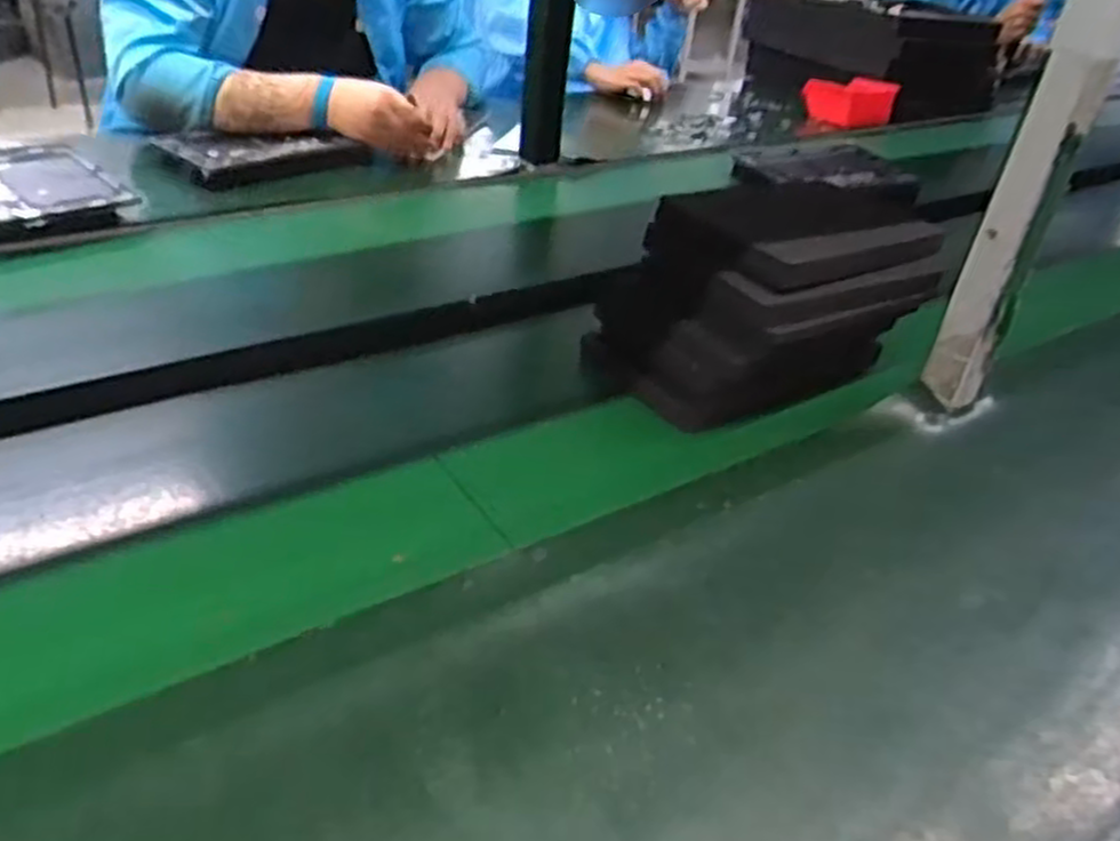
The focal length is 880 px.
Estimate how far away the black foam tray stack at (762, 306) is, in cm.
81.3
